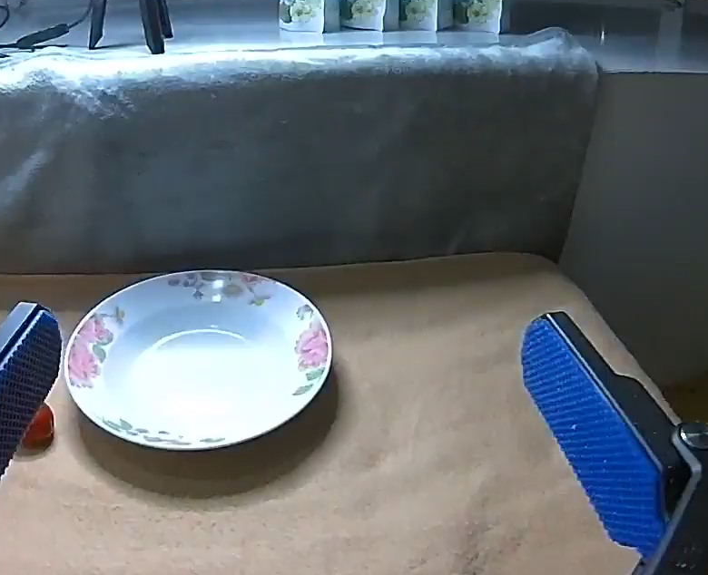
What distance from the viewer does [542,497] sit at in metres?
0.30

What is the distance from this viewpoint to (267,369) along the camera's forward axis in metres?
0.38

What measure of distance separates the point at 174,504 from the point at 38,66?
329 mm

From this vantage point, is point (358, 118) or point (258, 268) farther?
point (258, 268)

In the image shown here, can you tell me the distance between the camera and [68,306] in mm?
420

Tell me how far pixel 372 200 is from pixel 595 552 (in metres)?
0.31

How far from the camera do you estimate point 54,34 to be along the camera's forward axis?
18.87 inches

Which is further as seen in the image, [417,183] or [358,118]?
[417,183]

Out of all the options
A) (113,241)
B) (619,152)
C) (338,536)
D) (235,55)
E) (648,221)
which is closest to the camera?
(338,536)

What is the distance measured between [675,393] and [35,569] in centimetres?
76.6

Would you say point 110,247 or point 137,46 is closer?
point 110,247

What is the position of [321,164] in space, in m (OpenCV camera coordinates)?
(-0.024, -0.094, 0.419)

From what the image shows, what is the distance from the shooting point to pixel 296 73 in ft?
1.25

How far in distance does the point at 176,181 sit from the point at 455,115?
22.0 centimetres

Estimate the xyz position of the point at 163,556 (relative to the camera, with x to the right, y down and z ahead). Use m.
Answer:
(-0.092, 0.148, 0.261)

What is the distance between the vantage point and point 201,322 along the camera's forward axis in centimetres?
41.2

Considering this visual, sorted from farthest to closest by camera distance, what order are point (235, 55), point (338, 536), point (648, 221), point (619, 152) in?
point (648, 221)
point (619, 152)
point (235, 55)
point (338, 536)

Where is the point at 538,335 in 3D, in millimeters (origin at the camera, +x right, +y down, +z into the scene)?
(38, 11, 113)

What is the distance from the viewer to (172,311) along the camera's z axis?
413 millimetres

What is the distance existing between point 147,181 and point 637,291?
0.50m

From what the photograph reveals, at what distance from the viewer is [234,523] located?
0.28 m

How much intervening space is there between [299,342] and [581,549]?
0.23m

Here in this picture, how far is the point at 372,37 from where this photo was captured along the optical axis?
50.9 centimetres
